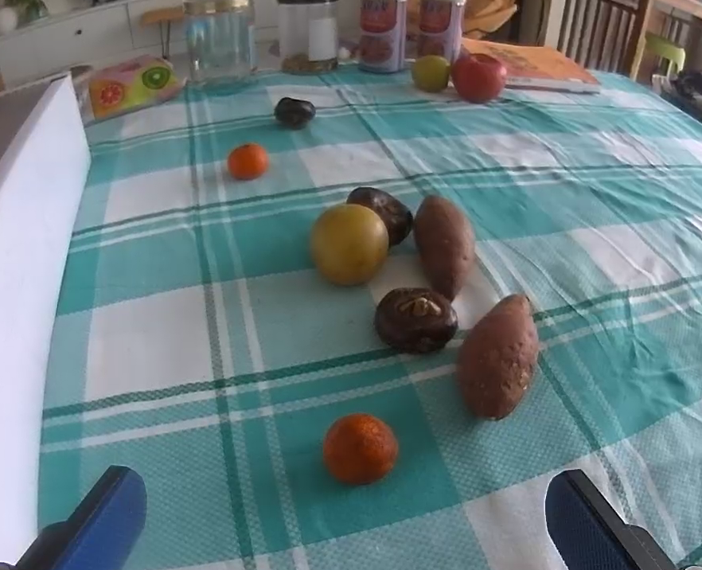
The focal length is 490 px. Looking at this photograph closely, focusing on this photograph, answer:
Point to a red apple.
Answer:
(478,76)

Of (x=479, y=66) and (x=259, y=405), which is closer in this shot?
(x=259, y=405)

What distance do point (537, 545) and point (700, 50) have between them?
3665 millimetres

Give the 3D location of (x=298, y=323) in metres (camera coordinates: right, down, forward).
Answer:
(-0.031, 0.022, 0.281)

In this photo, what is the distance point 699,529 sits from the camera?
18.2cm

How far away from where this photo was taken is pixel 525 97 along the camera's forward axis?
0.600 m

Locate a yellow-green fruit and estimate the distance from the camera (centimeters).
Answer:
(349, 244), 28.3 centimeters

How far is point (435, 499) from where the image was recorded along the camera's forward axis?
0.202m

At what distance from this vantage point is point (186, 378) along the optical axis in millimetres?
248

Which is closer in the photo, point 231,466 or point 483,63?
point 231,466

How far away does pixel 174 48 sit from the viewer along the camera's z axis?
2.473 metres

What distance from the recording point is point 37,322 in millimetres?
247

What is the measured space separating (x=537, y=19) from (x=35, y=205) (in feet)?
8.893

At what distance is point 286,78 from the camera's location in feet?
2.009

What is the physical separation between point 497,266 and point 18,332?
11.78 inches

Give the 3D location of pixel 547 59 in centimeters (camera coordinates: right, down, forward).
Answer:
(31.4, -37.0, 68.9)

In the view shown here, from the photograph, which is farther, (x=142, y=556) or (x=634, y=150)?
(x=634, y=150)

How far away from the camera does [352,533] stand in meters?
0.189

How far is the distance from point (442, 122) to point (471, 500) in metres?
0.418

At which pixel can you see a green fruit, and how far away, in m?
(430,72), 0.572 m
